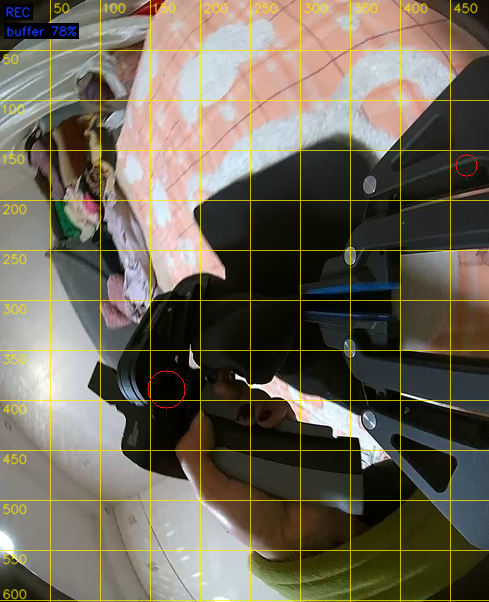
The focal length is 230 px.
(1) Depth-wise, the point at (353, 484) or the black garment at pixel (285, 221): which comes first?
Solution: The point at (353, 484).
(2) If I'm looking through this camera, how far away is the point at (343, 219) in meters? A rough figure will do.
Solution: Roughly 0.15 m.
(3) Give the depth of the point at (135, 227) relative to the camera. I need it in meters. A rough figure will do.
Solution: Roughly 0.70 m.
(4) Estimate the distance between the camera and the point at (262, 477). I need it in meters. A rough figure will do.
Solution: Roughly 0.09 m.
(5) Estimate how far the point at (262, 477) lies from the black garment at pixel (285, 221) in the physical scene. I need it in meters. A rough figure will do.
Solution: Roughly 0.19 m.
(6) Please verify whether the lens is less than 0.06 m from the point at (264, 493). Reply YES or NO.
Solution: NO.
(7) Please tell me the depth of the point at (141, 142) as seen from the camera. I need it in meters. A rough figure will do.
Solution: Roughly 0.36 m.
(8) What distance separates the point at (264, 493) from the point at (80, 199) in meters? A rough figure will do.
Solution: Roughly 1.72 m.
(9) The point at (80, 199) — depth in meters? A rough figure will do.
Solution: Roughly 1.13 m.
